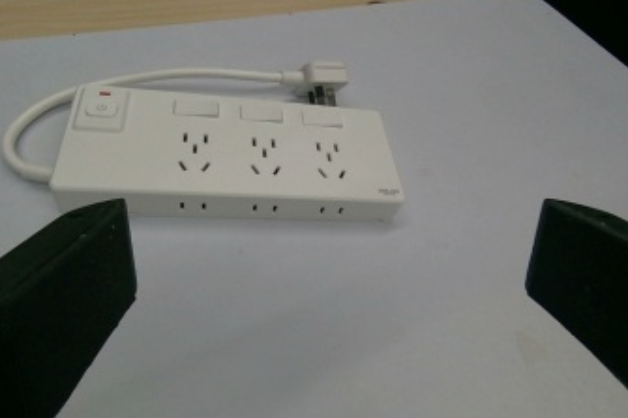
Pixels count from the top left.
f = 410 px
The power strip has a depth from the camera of 251 mm.
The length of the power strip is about 207 mm.
